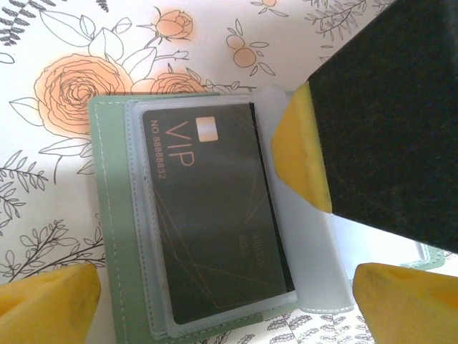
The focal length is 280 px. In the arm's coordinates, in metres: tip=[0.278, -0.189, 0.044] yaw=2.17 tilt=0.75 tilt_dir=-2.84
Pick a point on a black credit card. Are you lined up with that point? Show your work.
Black credit card: pixel (215, 215)
Going straight down, the gripper lands at: (223, 269)
Offset right in the image ≈ -0.004 m
Offset up in the image ≈ 0.022 m
Image right, in the arm's axes = (cos(yaw), sin(yaw)) = (cos(2.17), sin(2.17)) = (-0.564, 0.826)
Image up, in the arm's axes = (-sin(yaw), cos(yaw)) = (-0.826, -0.564)
Move = offset right * image right + offset up * image up = -0.004 * (-0.564, 0.826) + 0.022 * (-0.826, -0.564) = (-0.016, -0.016) m
Target = tip + move = (0.278, -0.189) + (-0.016, -0.016) = (0.262, -0.205) m
Length of the move = sqrt((-0.016)^2 + (-0.016)^2) = 0.023 m
Lined up (within 0.02 m)? 0.023 >= 0.02, so no
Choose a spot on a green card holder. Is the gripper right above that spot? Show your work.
Green card holder: pixel (107, 215)
Going straight down, the gripper lands at: (223, 269)
Offset right in the image ≈ -0.046 m
Offset up in the image ≈ 0.022 m
Image right, in the arm's axes = (cos(yaw), sin(yaw)) = (cos(2.17), sin(2.17)) = (-0.564, 0.826)
Image up, in the arm's axes = (-sin(yaw), cos(yaw)) = (-0.826, -0.564)
Move = offset right * image right + offset up * image up = -0.046 * (-0.564, 0.826) + 0.022 * (-0.826, -0.564) = (0.008, -0.050) m
Target = tip + move = (0.278, -0.189) + (0.008, -0.050) = (0.286, -0.239) m
Length of the move = sqrt(0.008^2 + (-0.050)^2) = 0.051 m
Lined up (within 0.02 m)? 0.051 >= 0.02, so no
